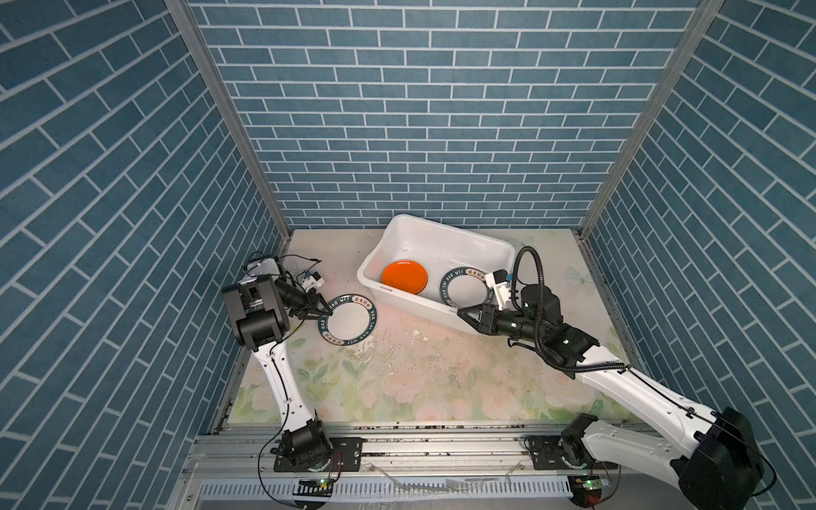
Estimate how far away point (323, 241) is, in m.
1.218
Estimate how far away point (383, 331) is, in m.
0.963
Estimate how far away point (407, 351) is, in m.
0.926
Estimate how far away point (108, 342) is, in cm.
56.0
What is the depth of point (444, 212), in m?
1.206
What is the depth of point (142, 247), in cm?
62.1
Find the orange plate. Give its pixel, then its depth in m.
(409, 276), 1.063 m
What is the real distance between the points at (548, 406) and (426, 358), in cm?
34.7
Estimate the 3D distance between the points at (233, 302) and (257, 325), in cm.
6.6
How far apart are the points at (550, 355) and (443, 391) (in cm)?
37.7
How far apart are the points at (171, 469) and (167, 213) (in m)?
0.568
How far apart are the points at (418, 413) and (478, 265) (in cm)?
53.9
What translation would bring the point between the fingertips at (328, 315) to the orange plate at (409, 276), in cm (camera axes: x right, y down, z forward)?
25.1, -12.0, 8.2
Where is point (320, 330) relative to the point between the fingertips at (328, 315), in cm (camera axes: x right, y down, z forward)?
-1.5, 3.8, -3.5
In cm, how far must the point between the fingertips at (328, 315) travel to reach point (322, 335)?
6.6
